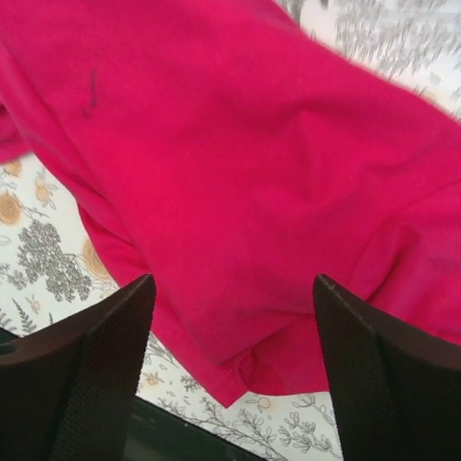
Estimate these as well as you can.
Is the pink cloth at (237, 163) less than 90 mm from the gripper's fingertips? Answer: No
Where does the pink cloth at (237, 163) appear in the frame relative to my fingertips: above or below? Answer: Above
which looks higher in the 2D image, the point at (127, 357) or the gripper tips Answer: The gripper tips
